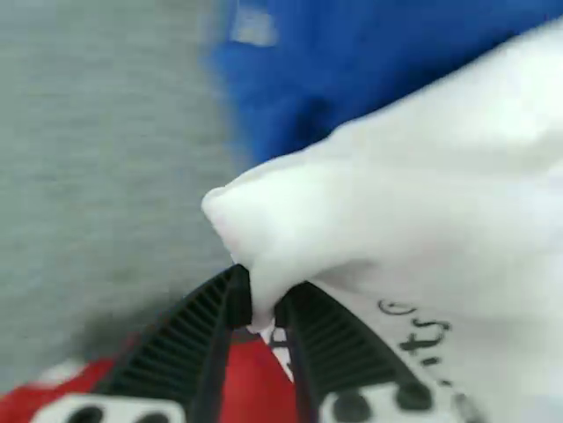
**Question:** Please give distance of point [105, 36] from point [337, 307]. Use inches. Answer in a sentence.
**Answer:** The real-world distance between point [105, 36] and point [337, 307] is approximately 8.9 inches.

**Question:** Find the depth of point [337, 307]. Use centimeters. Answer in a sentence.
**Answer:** The camera sees point [337, 307] at a depth of 11.0 centimeters.

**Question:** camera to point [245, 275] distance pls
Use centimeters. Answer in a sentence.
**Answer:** Point [245, 275] sits 12.9 centimeters from the camera.

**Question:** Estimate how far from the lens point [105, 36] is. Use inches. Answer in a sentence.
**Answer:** Point [105, 36] is at a depth of 9.6 inches.

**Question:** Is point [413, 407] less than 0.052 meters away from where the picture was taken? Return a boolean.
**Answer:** false

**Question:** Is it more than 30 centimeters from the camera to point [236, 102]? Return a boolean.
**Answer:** false

